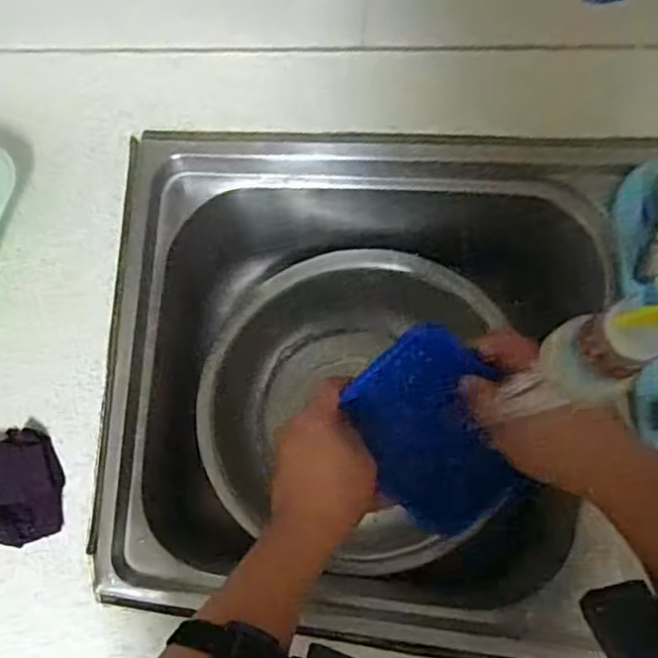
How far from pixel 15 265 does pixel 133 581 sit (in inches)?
11.81

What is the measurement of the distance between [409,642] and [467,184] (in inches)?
15.42

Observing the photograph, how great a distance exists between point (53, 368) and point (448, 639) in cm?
41.3

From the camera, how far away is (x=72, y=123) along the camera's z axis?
0.618 meters

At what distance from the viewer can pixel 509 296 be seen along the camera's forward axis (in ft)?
2.271

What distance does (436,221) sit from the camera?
69.7 cm

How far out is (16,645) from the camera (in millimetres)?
508

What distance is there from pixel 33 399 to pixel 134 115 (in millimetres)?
266

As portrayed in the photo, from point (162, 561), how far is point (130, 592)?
1.54 inches

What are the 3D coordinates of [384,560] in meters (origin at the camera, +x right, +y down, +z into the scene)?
(0.047, 0.197, 0.559)

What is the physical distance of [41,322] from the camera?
570 millimetres

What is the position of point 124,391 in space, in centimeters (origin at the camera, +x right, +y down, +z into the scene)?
(-17.6, 5.3, 55.4)

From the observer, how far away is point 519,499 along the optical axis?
57.0 cm

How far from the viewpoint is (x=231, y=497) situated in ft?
2.166

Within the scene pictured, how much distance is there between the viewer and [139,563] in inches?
20.90

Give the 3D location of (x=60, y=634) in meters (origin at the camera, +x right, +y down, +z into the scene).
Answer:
(-0.232, 0.266, 0.511)

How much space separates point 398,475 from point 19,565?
13.41 inches

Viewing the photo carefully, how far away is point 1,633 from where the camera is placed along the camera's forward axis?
0.510 meters
